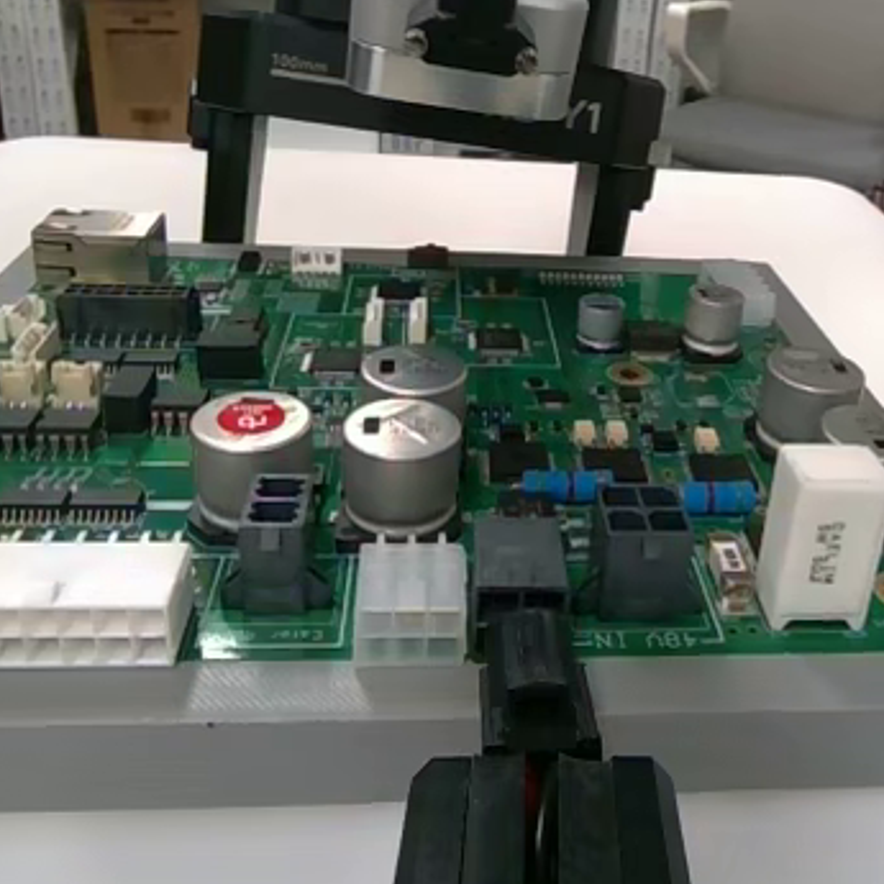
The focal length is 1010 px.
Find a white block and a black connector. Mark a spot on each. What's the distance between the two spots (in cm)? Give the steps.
White block: pixel (821, 531), depth ≈ 13.4 cm
Black connector: pixel (521, 570), depth ≈ 12.9 cm
Difference in the image plane ≈ 4.0 cm
Depth difference = 13.4 − 12.9 = 0.5 cm
Distance = √(difference in the image plane² + depth difference²) = √(4.0² + 0.5²) = 4.0 cm
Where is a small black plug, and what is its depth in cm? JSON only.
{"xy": [531, 705], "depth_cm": 11.0}
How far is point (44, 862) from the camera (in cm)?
13.3
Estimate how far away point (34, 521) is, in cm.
15.1
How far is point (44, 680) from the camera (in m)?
0.12
